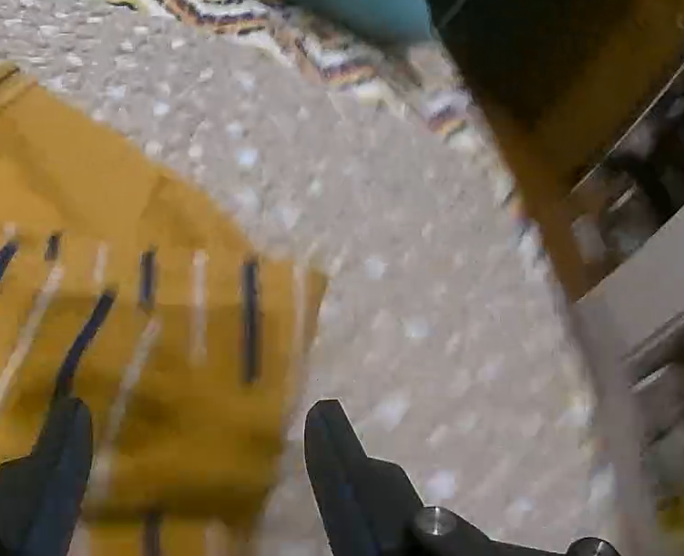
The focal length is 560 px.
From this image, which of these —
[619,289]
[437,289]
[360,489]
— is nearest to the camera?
[360,489]

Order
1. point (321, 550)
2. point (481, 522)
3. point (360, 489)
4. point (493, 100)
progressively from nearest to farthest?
point (360, 489), point (321, 550), point (481, 522), point (493, 100)

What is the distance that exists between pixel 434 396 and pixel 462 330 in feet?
0.214

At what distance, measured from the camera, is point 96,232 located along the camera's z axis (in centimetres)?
22.2

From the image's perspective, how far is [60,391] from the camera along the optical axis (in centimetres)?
15.4

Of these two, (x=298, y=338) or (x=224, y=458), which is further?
(x=298, y=338)

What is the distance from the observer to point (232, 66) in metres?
0.402

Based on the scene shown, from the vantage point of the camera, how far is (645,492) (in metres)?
1.372

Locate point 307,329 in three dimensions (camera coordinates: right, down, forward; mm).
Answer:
(-14, 21, 234)

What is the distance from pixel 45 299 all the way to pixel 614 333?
174.5cm

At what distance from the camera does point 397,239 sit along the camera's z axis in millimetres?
377

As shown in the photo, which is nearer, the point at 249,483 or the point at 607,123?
the point at 249,483

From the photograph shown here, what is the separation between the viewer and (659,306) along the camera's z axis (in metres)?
1.457

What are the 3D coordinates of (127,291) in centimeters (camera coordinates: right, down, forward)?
(-7.7, 0.5, 19.3)

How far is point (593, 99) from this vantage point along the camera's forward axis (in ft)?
7.744

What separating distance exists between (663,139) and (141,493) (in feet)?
7.460

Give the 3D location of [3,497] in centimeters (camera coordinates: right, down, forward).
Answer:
(-5.3, 3.7, 7.4)

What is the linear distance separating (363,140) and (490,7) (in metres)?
2.859

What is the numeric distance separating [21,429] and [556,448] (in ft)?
1.047

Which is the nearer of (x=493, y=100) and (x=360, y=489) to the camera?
(x=360, y=489)

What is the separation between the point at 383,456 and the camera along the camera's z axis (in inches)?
10.23

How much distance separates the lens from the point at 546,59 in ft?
8.667

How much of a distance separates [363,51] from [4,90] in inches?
16.99
